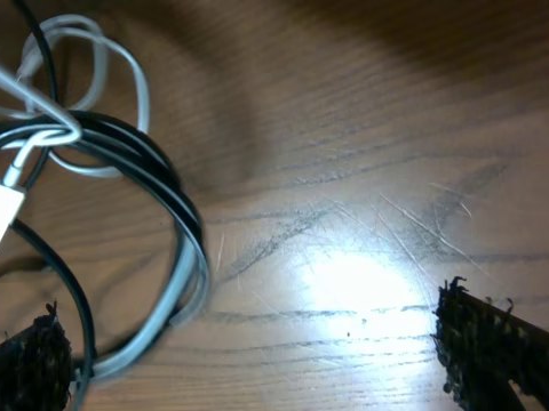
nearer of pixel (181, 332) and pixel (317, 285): pixel (317, 285)
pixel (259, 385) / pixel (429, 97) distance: 19.9cm
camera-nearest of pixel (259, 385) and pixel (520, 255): pixel (520, 255)
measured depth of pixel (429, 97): 17.3cm
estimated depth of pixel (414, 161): 18.3cm
